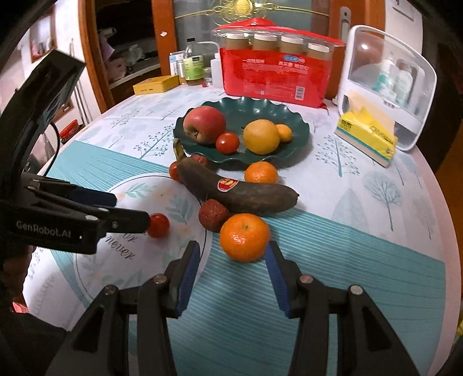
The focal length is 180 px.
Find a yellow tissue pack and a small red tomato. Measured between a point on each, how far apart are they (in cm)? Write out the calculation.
Yellow tissue pack: pixel (359, 127), depth ≈ 25.6 cm
Small red tomato: pixel (227, 144), depth ≈ 24.4 cm
Difference in the image plane ≈ 25.9 cm
Depth difference = 25.6 − 24.4 = 1.2 cm
Distance = √(difference in the image plane² + depth difference²) = √(25.9² + 1.2²) = 25.9 cm
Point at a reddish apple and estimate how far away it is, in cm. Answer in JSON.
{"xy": [205, 123], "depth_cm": 23.5}
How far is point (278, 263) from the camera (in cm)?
8.9
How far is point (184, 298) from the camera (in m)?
0.07
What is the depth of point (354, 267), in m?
0.15
